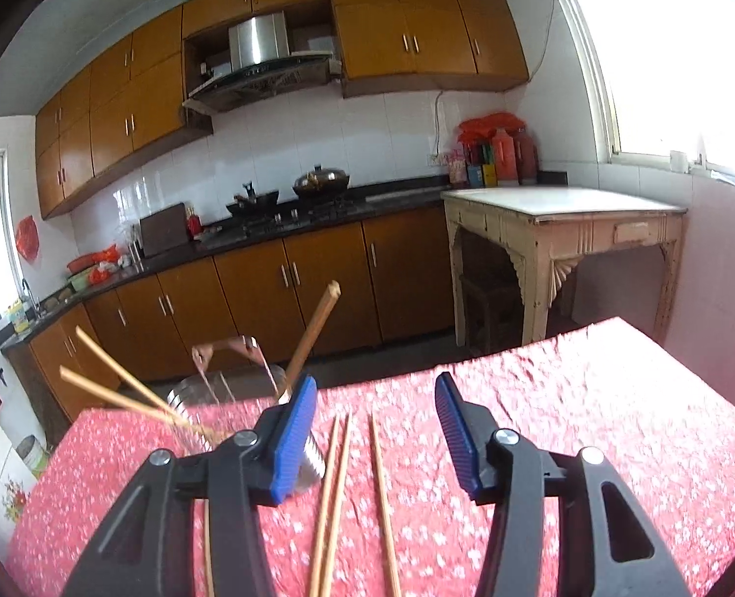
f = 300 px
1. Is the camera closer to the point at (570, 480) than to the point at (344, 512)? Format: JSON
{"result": true}
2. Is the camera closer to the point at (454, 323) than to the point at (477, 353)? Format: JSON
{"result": false}
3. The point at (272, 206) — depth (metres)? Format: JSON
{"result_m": 1.56}
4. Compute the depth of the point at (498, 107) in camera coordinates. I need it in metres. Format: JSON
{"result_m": 1.70}
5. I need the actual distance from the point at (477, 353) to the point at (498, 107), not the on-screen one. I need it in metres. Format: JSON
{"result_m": 1.71}
